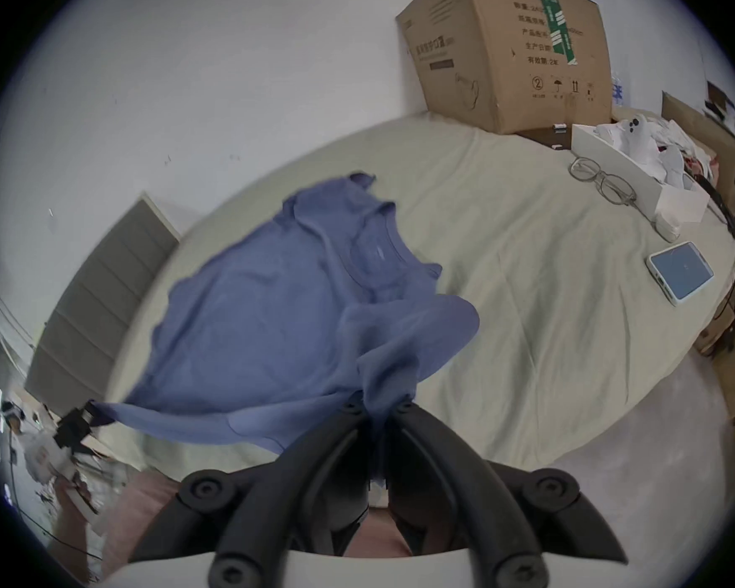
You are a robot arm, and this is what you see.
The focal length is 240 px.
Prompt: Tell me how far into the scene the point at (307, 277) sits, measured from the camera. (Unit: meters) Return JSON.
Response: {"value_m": 0.32}

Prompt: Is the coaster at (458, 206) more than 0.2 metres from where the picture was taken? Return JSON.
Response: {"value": null}

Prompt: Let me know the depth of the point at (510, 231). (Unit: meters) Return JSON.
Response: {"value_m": 0.26}

